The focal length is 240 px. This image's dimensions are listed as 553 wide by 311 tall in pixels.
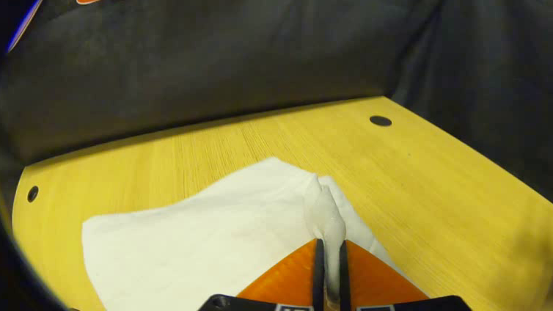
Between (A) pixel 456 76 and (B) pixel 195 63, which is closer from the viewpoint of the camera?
(B) pixel 195 63

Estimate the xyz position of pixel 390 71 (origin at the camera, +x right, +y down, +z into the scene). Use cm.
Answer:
(30.0, -26.2, 54.4)

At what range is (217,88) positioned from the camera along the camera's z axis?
434 mm

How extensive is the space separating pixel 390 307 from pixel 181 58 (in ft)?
1.490

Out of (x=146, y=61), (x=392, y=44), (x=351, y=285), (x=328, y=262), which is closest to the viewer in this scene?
(x=351, y=285)

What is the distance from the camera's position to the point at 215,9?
0.327m

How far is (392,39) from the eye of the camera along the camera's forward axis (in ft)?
1.549

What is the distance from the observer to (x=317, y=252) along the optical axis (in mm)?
125

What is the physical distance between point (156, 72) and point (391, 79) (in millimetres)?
580

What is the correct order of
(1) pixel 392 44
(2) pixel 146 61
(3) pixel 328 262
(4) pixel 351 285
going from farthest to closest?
(1) pixel 392 44 → (2) pixel 146 61 → (3) pixel 328 262 → (4) pixel 351 285

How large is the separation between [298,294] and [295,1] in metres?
0.471

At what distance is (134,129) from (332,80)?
0.470 m

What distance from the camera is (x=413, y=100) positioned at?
2.087 ft

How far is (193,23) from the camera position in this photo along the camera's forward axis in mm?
331

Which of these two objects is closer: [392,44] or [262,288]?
[262,288]

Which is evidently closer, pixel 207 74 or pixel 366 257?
pixel 366 257

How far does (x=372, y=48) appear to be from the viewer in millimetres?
475

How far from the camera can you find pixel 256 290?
9.1 cm

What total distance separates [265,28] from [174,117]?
26.7cm

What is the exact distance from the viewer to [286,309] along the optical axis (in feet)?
0.230

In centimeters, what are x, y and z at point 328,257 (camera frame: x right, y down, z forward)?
(2.7, 6.8, 12.3)

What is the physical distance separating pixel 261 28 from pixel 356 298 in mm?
448

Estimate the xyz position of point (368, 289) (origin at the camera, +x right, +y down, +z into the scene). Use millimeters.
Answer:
(37, 70, 84)
